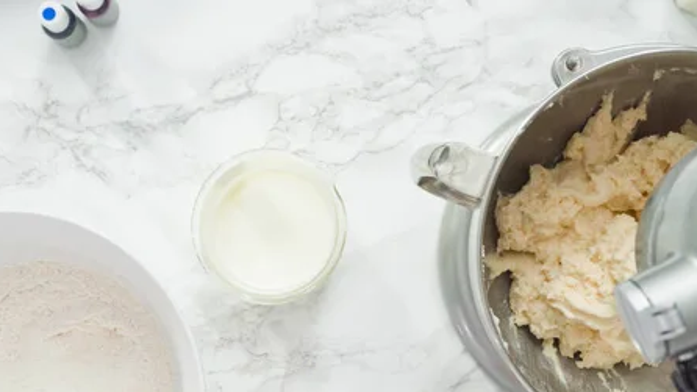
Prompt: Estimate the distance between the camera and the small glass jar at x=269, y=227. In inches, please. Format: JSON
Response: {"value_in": 30.4}

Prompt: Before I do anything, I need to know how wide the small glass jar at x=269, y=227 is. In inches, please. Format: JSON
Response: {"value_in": 3.5}

